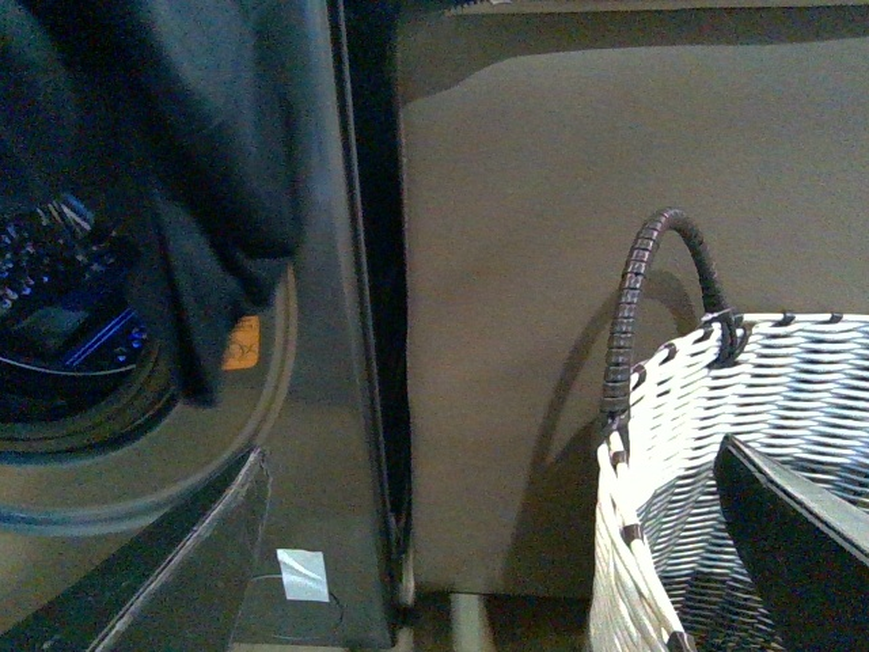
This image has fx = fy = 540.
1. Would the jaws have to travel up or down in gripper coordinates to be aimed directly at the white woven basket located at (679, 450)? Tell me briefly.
You'd move down.
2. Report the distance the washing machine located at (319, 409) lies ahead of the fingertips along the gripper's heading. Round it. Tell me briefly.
The washing machine located at (319, 409) is 21 centimetres ahead.
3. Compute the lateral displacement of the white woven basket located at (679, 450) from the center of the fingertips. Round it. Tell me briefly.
Best guess: 13 centimetres right.
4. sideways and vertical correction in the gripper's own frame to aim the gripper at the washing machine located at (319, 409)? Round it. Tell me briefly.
You'd move 9 centimetres left and 16 centimetres down.
